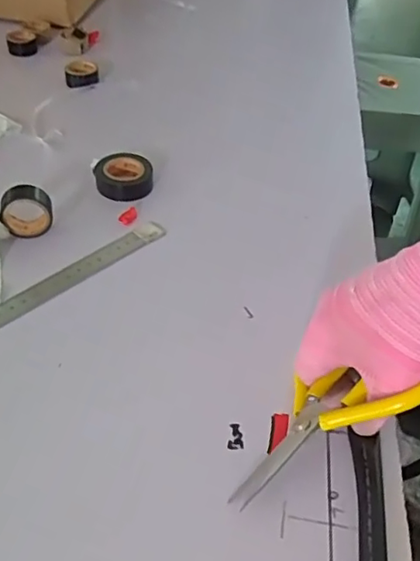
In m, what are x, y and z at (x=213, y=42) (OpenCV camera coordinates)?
(0.004, -0.316, 0.766)

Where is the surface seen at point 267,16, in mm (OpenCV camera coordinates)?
(83, -383, 841)

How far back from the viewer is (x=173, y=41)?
756 millimetres

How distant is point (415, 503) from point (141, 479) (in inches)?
18.54

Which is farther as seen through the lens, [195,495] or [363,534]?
[195,495]

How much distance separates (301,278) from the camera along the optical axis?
55.9 cm

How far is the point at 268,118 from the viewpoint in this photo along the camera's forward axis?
2.123 ft

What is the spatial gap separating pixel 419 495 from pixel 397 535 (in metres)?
0.58

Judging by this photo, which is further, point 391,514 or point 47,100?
point 47,100

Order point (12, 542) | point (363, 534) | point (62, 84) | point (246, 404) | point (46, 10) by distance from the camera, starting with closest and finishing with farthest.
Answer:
point (363, 534) → point (12, 542) → point (246, 404) → point (62, 84) → point (46, 10)

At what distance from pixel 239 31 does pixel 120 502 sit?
0.63m

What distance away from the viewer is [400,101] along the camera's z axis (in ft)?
3.82

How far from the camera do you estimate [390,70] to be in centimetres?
126.7

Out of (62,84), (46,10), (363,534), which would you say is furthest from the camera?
(46,10)

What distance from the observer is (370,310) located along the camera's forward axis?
12.21 inches

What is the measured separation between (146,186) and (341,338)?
0.26m

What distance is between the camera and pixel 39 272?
45.4 cm

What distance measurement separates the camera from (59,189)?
1.715 feet

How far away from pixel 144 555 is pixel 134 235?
29.7cm

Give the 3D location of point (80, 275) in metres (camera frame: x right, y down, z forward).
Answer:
(-0.101, -0.004, 0.440)

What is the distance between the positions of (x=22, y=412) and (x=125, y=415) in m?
0.10

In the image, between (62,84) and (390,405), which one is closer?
(390,405)

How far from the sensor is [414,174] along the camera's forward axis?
1.69 m
